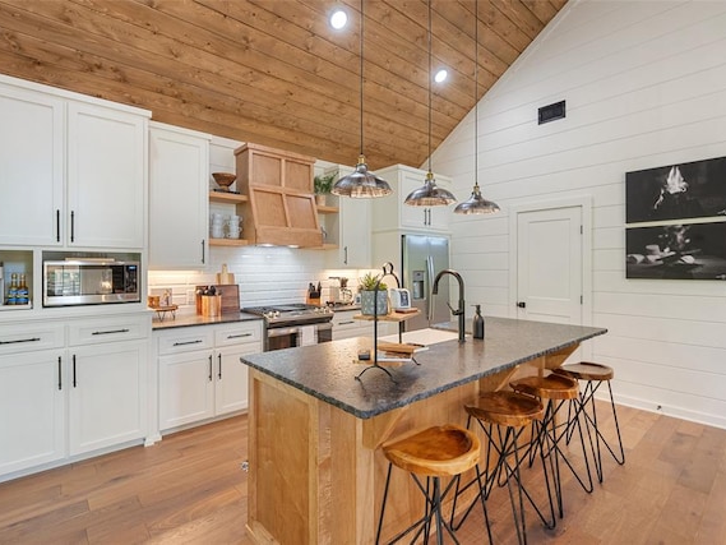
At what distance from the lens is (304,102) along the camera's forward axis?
13.6ft

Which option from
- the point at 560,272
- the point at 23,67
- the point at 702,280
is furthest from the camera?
the point at 560,272

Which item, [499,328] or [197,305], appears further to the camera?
[197,305]

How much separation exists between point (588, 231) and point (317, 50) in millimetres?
3358

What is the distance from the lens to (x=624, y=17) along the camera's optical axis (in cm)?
402

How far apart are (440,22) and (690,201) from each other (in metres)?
2.92

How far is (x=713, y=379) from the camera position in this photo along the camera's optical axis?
3.55 m

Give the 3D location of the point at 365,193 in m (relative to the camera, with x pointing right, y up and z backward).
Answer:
(0.01, 0.46, -2.28)

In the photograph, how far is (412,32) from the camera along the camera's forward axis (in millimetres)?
3951

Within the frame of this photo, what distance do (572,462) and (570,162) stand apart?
10.2ft

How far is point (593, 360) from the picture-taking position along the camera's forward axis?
4280 mm

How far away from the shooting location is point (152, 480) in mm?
2550

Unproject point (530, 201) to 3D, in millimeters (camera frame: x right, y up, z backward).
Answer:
(1998, 858, -4692)

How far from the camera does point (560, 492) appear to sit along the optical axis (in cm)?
236

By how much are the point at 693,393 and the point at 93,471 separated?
503 centimetres

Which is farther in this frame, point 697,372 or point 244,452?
point 697,372

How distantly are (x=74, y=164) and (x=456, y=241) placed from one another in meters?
4.31

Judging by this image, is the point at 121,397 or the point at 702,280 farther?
the point at 702,280

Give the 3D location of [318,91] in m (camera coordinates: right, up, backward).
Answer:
(-0.48, 1.91, -4.08)

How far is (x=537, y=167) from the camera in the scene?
4.63 m

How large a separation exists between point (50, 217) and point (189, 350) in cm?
139

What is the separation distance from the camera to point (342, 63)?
12.8ft

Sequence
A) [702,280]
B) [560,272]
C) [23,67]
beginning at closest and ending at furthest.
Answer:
[23,67], [702,280], [560,272]
